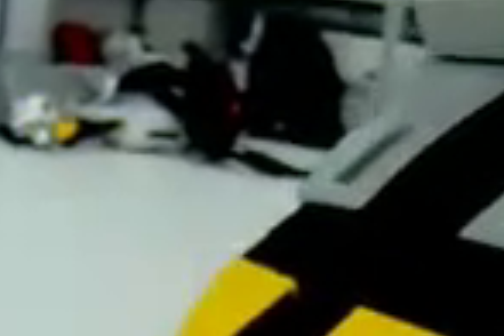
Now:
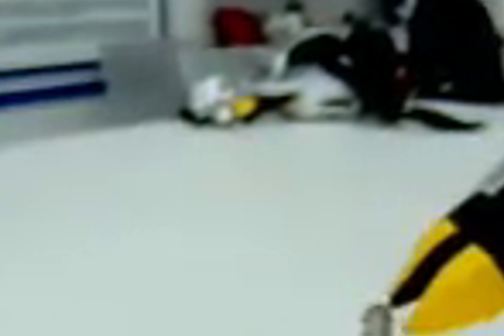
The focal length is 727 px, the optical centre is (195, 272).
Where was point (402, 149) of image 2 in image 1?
[224, 189]
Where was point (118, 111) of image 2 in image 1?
out of view
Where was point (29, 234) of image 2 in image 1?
out of view
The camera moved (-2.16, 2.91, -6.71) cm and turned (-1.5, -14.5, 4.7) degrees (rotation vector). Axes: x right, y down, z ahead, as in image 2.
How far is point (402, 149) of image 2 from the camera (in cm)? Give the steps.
In image 1: (224, 189)
Lens distortion: too large to triangulate
Depth: about 107.9 cm
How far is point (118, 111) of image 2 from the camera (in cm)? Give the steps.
In image 1: out of view, so can't triangulate
Depth: about 249.5 cm
